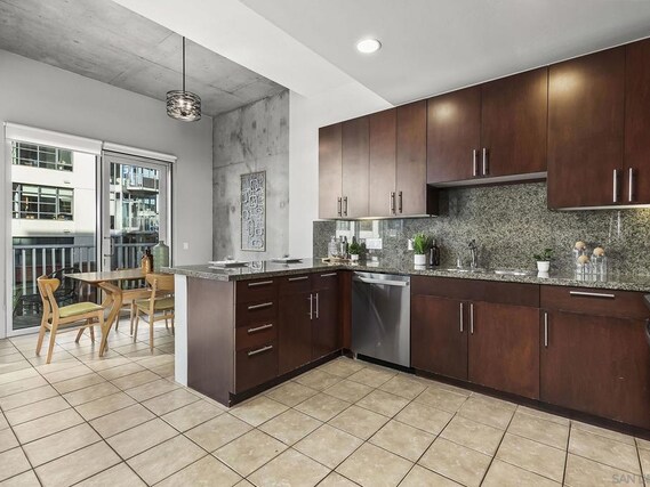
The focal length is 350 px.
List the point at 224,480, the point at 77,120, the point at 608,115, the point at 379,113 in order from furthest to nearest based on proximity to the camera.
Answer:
the point at 77,120 → the point at 379,113 → the point at 608,115 → the point at 224,480

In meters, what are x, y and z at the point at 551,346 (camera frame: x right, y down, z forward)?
(1.50, 0.68, 2.27)

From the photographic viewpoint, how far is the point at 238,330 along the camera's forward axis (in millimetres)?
2454

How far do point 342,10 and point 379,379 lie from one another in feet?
8.80

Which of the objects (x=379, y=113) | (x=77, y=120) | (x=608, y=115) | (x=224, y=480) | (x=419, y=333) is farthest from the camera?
(x=77, y=120)

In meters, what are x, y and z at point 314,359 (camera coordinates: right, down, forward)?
(-0.09, 1.03, 3.11)

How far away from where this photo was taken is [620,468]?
5.72 feet

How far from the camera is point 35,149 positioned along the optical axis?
438 cm

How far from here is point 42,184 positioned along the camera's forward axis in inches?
175

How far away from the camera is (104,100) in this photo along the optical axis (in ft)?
15.7

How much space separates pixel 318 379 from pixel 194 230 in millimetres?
3829

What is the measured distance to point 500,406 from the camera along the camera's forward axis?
2.42 meters

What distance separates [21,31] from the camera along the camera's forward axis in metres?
3.65

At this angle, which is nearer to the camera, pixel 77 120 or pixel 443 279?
pixel 443 279

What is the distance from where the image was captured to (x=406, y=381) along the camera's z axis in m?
2.86

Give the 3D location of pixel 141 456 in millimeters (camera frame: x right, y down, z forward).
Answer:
(-976, 1137, 1904)

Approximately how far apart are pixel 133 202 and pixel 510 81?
16.4 feet

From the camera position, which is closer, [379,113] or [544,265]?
[544,265]

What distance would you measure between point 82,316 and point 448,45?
156 inches

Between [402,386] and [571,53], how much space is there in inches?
108

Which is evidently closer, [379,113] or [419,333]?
[419,333]

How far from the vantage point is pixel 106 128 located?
4804 mm

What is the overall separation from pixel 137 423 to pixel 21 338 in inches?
117
